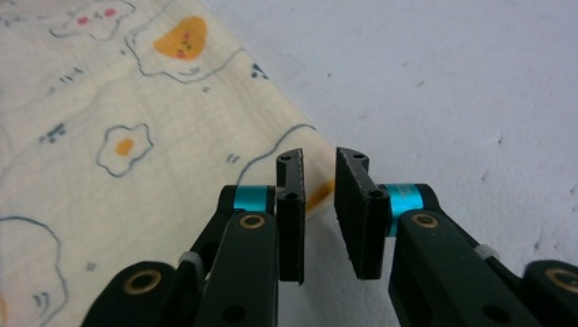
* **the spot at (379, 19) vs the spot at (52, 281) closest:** the spot at (52, 281)
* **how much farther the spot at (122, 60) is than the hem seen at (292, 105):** 4 centimetres
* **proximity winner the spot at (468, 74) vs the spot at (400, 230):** the spot at (400, 230)
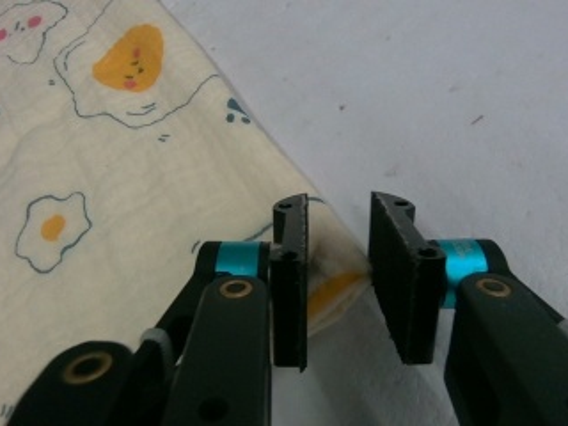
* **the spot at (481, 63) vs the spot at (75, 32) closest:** the spot at (481, 63)
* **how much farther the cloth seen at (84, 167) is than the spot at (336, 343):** 5 centimetres
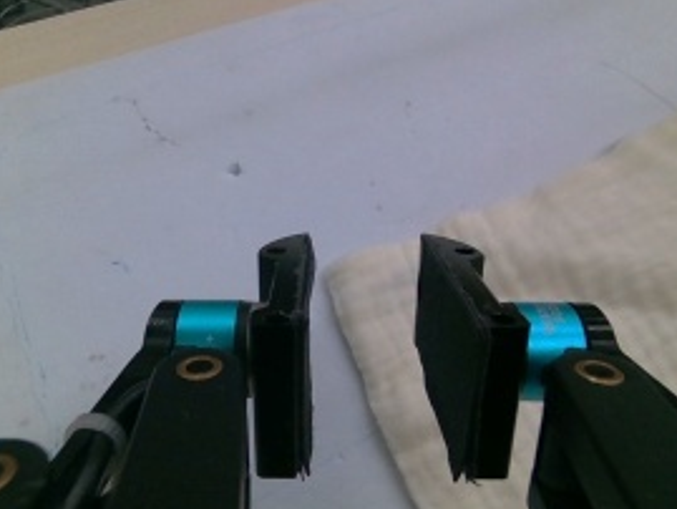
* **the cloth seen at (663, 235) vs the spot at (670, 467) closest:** the spot at (670, 467)
